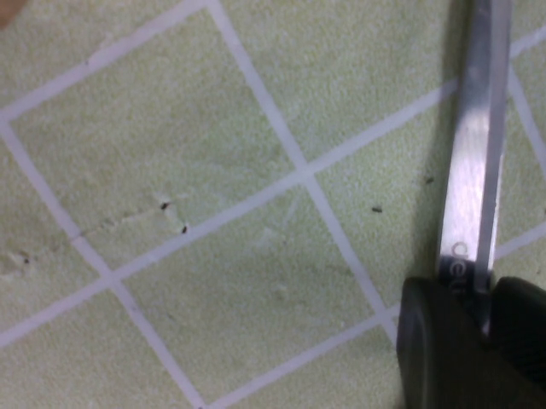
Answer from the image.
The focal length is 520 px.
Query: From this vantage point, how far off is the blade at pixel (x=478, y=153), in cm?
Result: 11.2
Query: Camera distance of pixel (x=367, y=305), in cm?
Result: 12.0
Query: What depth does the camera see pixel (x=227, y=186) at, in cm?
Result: 11.2
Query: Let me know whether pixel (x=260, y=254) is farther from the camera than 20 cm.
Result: No
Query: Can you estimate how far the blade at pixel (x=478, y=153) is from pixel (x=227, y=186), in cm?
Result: 5.4
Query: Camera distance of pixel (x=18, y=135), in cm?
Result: 10.7
